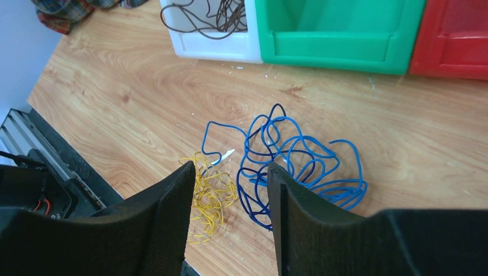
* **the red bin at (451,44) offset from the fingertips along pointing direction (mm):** 63
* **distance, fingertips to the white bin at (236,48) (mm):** 146
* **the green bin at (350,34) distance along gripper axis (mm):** 98
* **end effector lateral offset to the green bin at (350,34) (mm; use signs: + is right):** 88
